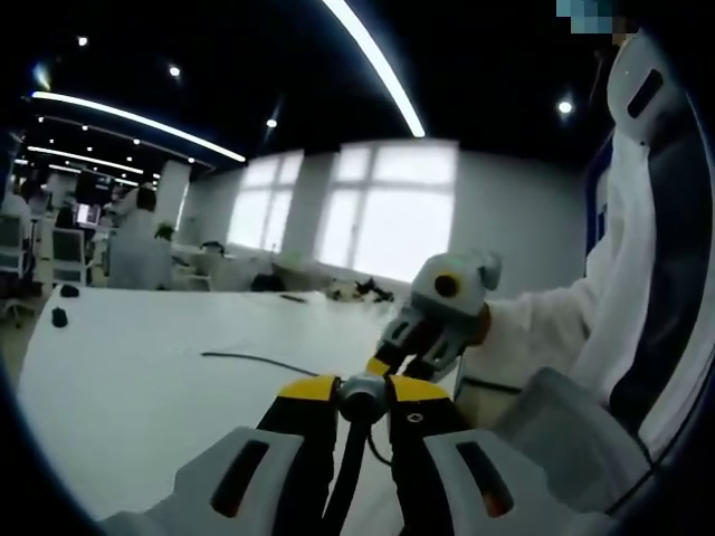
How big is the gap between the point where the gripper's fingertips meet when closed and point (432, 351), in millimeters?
119

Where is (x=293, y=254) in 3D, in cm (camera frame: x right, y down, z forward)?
(-90.5, -20.1, 309.7)

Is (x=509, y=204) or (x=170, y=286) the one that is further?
(x=509, y=204)

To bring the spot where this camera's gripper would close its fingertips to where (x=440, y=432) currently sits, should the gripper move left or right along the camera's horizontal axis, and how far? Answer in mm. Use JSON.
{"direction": "right", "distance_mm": 21}

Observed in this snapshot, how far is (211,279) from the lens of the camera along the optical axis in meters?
2.40

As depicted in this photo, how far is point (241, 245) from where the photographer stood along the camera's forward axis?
3561 mm

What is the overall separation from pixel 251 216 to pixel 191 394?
3683 millimetres

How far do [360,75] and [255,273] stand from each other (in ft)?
7.39

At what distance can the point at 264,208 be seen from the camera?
3408mm

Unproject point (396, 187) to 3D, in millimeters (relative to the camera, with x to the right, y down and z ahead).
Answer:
(411, -941, 2579)

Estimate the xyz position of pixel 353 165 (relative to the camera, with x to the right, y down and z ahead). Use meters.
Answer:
(-0.086, -1.325, 2.831)

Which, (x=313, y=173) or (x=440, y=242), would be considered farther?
(x=313, y=173)

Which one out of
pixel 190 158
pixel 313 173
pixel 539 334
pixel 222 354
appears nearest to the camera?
pixel 539 334

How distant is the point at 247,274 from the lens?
72.32 inches

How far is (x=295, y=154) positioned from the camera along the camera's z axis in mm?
3248

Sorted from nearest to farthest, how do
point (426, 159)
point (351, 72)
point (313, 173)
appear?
point (351, 72), point (426, 159), point (313, 173)

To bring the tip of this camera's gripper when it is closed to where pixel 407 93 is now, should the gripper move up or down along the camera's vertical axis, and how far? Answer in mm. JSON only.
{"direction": "up", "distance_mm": 1539}

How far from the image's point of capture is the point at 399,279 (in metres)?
2.52

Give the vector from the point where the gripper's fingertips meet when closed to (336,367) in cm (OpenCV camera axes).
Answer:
(-7.0, 22.5, 51.5)

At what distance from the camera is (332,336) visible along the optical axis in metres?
0.90

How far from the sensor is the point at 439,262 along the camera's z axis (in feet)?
0.71

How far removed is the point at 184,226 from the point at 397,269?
16.674 feet

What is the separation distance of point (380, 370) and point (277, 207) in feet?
11.48

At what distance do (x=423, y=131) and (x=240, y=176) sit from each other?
333.7cm

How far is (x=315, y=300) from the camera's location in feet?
5.04

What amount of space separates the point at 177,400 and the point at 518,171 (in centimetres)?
296.9
